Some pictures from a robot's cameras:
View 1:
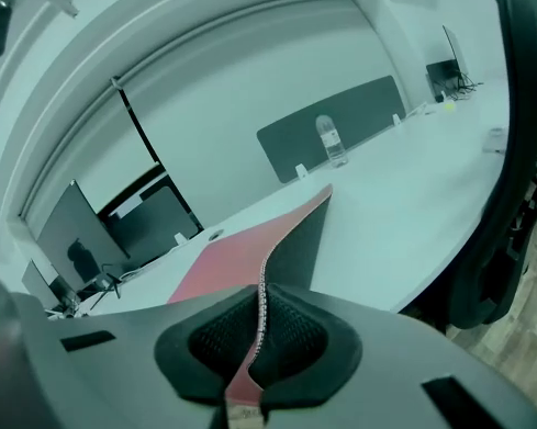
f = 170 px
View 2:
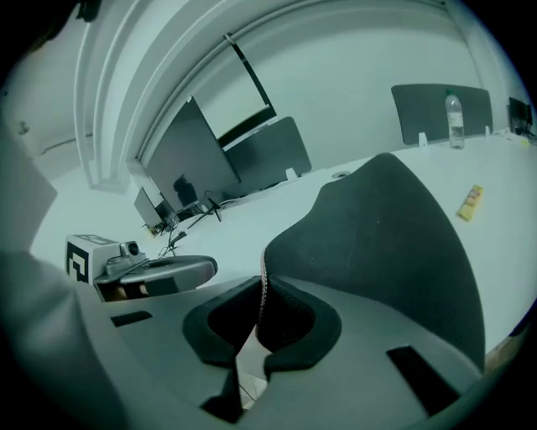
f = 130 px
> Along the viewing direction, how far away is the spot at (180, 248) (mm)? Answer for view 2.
It's 460 millimetres away.
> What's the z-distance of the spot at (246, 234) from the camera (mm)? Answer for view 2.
That's 335 millimetres.
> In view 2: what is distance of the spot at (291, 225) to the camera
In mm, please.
About 283 millimetres from the camera.
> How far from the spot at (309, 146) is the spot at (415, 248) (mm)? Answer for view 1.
Straight line: 553 millimetres.
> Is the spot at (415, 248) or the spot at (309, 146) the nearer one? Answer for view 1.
The nearer one is the spot at (415, 248).
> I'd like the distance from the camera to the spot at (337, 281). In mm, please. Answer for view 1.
210 millimetres, roughly.
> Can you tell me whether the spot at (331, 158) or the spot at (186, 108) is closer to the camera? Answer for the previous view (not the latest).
The closer one is the spot at (331, 158).
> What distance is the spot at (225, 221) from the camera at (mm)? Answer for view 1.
Roughly 670 millimetres from the viewpoint.
